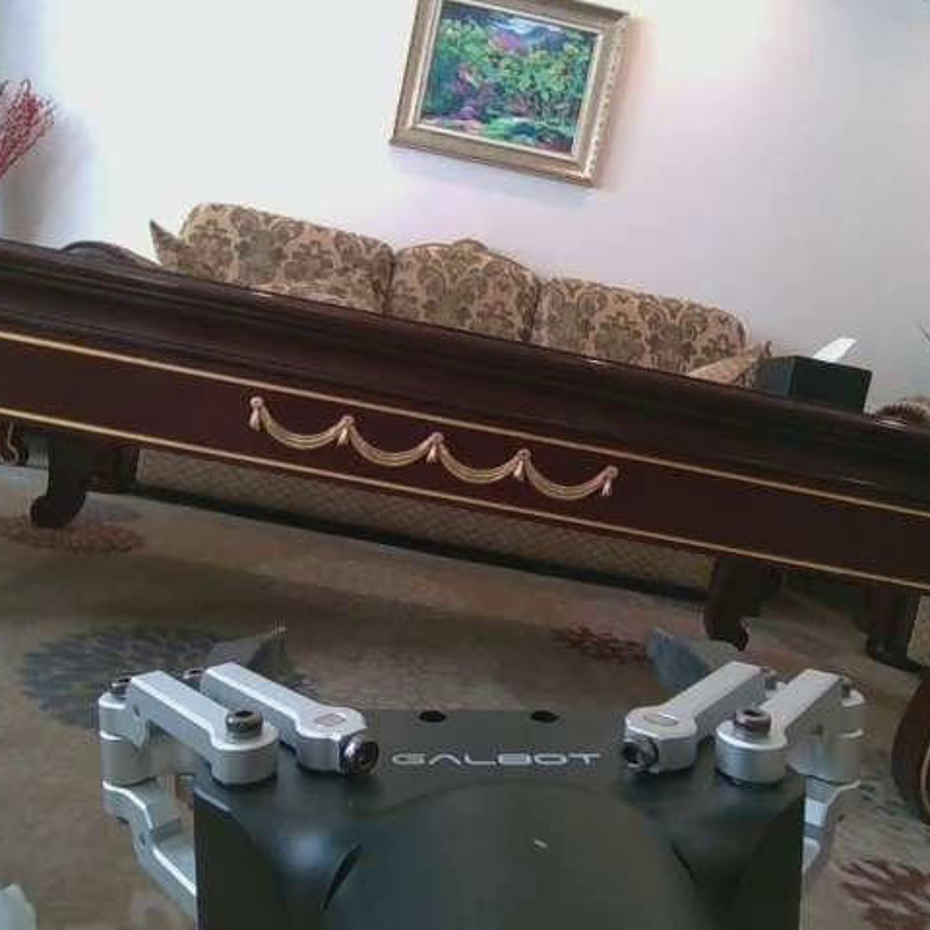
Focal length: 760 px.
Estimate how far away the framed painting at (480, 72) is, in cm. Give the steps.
True size ≈ 77.9 cm
Endpoints: (409, 58), (611, 98)
Size in pixels = sqrt((611 - 409)^2 + (98 - 58)^2) = 206 px
Depth = focal length * true size / size in pixels = 760 * 77.9 / 206 = 287.4 cm
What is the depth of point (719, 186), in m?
2.928
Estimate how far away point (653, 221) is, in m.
2.938
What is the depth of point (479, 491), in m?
0.935
